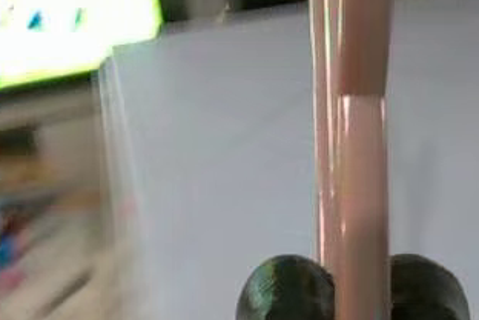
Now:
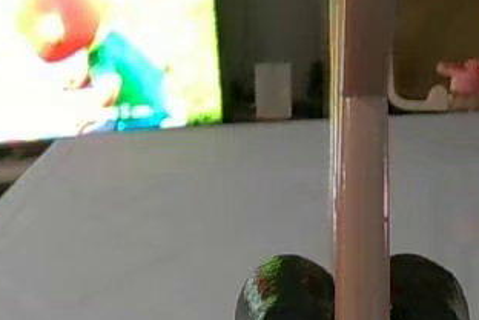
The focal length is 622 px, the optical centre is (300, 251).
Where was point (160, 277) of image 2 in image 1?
hidden
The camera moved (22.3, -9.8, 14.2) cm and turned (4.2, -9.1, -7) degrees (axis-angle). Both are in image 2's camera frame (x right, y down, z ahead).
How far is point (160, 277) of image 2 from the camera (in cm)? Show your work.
In image 1: hidden, so can't triangulate
Estimated depth ≈ 39.4 cm
